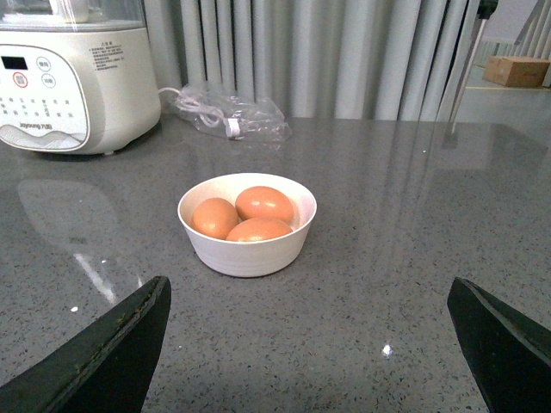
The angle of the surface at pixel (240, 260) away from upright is 15°.
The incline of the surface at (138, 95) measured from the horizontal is 90°.
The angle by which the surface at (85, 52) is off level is 84°.
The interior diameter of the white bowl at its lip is 11.2 centimetres.
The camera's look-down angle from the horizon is 30°.
